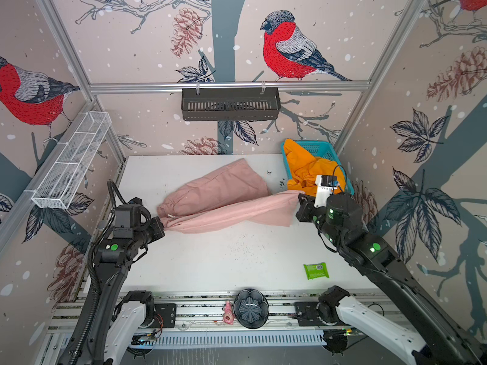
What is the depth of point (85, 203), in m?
0.949
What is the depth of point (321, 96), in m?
0.999
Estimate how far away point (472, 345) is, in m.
0.406
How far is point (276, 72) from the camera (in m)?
0.929
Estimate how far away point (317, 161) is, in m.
1.086
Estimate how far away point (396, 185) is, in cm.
81.4
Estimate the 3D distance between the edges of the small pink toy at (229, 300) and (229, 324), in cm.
6.8
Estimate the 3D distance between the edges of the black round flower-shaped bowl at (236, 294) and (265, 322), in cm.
12.0
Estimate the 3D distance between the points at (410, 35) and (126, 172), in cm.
130.9
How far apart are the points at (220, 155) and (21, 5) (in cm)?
94.4
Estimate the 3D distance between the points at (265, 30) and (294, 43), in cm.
12.2
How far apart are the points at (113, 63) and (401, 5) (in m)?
1.065
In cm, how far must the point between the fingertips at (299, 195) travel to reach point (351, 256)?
26.0
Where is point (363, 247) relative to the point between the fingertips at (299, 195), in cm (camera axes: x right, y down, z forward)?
4.5, 8.9, -24.1
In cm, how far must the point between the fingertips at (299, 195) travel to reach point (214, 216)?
28.5
